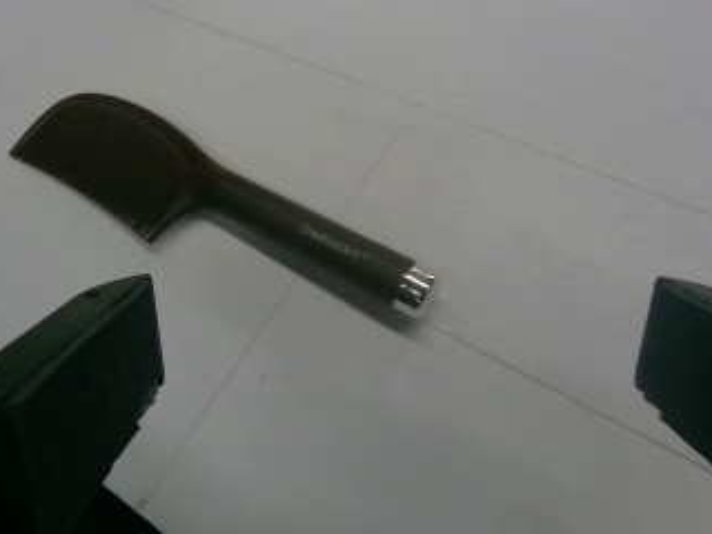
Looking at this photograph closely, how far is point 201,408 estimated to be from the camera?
17.8 cm

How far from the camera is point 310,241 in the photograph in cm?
18.5

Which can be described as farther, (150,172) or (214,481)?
(150,172)

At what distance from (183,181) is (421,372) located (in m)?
0.129

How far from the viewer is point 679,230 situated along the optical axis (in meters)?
0.189

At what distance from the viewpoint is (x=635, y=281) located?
7.18 inches

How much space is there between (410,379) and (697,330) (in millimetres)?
107

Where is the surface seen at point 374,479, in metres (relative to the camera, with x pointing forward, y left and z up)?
(0.163, -0.006, -0.072)

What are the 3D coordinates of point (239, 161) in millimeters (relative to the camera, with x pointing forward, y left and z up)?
(224, 54, 49)

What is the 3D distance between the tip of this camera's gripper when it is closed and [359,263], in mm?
65

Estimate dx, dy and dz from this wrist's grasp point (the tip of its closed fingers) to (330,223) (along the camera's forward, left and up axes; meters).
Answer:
(0.076, 0.018, 0.023)

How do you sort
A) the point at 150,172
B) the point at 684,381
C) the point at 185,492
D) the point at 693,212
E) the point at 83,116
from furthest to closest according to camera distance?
1. the point at 83,116
2. the point at 150,172
3. the point at 693,212
4. the point at 185,492
5. the point at 684,381

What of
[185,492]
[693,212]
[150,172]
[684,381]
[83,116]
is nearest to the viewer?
[684,381]

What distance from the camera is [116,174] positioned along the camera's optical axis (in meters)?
0.220

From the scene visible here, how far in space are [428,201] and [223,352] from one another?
104 mm

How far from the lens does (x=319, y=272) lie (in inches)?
7.74

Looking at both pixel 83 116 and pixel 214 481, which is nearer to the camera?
pixel 214 481

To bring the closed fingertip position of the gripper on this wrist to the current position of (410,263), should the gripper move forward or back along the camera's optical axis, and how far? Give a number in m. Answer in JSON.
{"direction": "forward", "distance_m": 0.060}

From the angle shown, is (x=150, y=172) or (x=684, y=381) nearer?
(x=684, y=381)

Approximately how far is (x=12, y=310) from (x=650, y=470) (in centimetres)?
25.0

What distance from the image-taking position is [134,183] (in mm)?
217

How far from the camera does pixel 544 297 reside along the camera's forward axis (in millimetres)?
183

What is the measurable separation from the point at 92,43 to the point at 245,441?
0.238m

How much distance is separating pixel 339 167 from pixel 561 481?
14.9cm

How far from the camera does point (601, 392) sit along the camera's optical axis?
0.548 feet

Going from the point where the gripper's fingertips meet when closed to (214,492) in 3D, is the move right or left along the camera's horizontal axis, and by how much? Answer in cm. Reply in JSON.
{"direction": "left", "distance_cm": 5.7}

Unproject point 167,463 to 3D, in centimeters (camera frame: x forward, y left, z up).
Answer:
(17.1, 6.7, -7.0)
